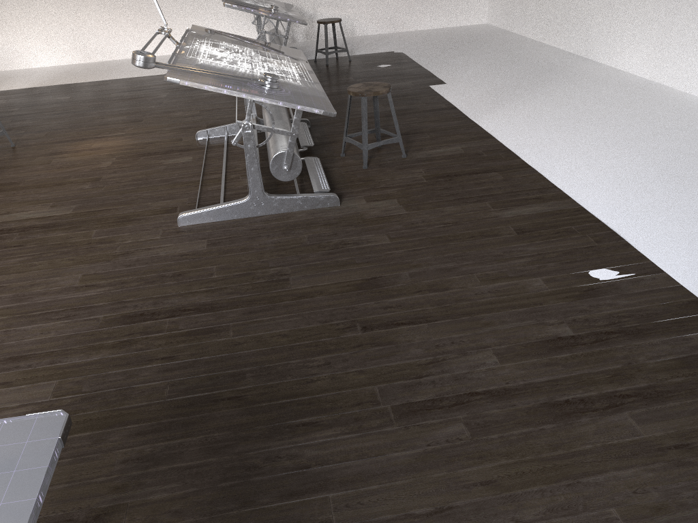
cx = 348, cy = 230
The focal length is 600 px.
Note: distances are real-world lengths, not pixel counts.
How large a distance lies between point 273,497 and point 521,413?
0.87m

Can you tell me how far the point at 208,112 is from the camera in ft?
19.5

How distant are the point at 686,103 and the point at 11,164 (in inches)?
222

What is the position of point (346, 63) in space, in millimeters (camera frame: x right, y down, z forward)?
(-30, -2100, 7614)

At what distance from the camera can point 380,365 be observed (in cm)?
234

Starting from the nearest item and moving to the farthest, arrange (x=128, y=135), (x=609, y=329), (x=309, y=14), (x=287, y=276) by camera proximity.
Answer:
1. (x=609, y=329)
2. (x=287, y=276)
3. (x=128, y=135)
4. (x=309, y=14)

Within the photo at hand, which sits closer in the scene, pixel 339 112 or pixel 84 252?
pixel 84 252

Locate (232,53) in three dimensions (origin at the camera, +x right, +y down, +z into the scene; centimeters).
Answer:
(-80, -122, 415)

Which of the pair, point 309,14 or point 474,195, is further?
point 309,14

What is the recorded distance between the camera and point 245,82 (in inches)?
134

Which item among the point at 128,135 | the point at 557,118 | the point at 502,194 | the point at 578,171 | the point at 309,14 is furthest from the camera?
the point at 309,14

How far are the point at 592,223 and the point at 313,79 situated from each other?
199 cm

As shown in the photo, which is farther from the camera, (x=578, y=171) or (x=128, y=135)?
(x=128, y=135)

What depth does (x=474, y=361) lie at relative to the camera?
2.32 metres

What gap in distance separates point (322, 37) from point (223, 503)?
852cm

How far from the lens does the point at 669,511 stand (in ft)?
5.55

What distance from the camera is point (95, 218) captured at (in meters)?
3.80

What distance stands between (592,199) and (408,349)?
69.9 inches

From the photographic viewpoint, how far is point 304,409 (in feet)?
7.05

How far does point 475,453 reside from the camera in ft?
6.30

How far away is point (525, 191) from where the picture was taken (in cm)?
371

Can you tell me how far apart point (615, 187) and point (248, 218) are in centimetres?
224

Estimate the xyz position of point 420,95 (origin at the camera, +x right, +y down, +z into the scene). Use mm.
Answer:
(703, -1326, 5955)
